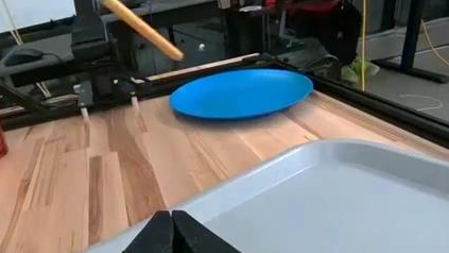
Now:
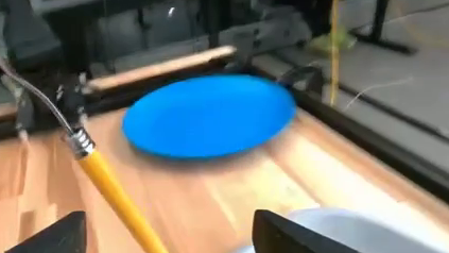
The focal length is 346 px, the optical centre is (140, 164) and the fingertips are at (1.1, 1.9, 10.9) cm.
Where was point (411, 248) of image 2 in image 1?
[398, 157]
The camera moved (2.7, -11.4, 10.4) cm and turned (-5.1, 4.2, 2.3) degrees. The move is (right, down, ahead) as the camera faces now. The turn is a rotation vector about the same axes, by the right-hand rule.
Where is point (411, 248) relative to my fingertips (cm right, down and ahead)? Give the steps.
In image 1: (398, 157)
Lens distortion: small
Corrected for the turn = (398, 157) rotated by (5.1, -4.2, -2.3) degrees = (361, 118)
Disparity in y = 118 - 248 = -130 px
Pixels from centre = 118 - 164 = -46 px
Depth = (focal length · move down - pixels from centre · move ahead) / disparity = (346 · (-11.4) - (-46) · 10.4) / (-130) = (-3944.4 - (-478.4)) / (-130) = -3466 / (-130) = 26.7 cm
Right of the camera ≈ 21.1 cm
Down from the camera ≈ 6.5 cm
Offset = (right, down, depth) - fingertips = (21.1, 6.5, 26.7) - (1.1, 1.9, 10.9) = (20.0, 4.6, 15.8) cm
Is that point where the fingertips would close? no
